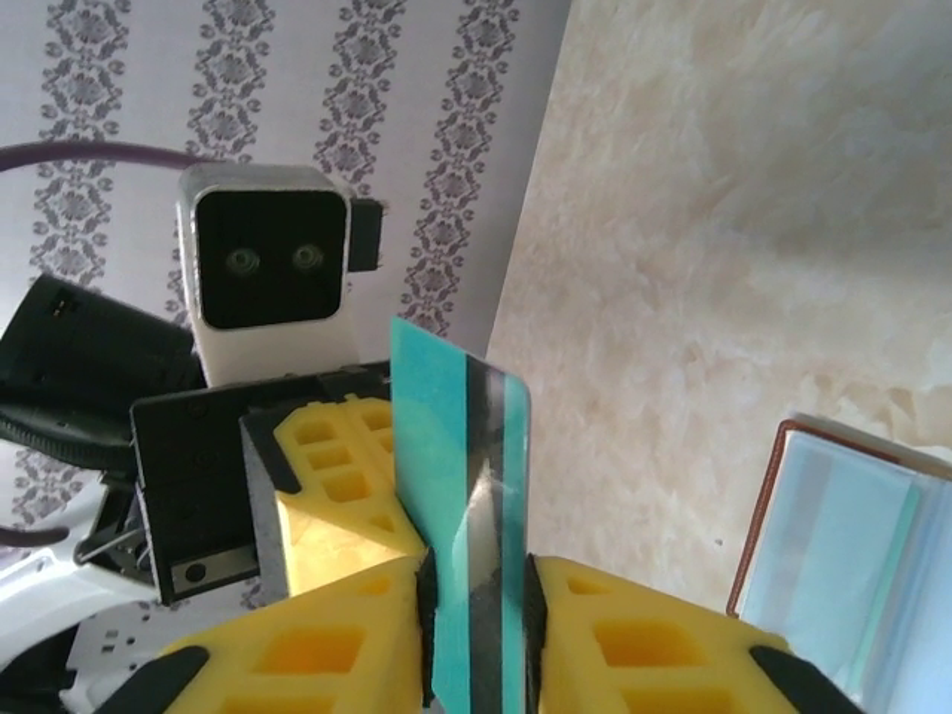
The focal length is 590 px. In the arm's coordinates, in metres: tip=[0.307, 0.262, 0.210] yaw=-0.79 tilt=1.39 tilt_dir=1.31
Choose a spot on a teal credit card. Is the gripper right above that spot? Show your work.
Teal credit card: pixel (461, 409)
Spot straight below the gripper: right of the image
Gap right in the image ≈ 0.010 m (measured parallel to the ground, though from here the point appears left of the landing spot)
Gap up in the image ≈ 0.026 m
Image right, in the arm's axes = (cos(yaw), sin(yaw)) = (cos(-0.79), sin(-0.79)) = (0.704, -0.710)
Image up, in the arm's axes = (-sin(yaw), cos(yaw)) = (0.710, 0.704)
Move = gap right × image right + gap up × image up = 0.010 × (0.704, -0.710) + 0.026 × (0.710, 0.704) = (0.025, 0.011) m
Goal = tip + move = (0.307, 0.262) + (0.025, 0.011) = (0.332, 0.273) m
Distance to move = √(0.025² + 0.011²) = 0.027 m
Lined up (within 0.02 m)? 0.027 ≥ 0.02, so no
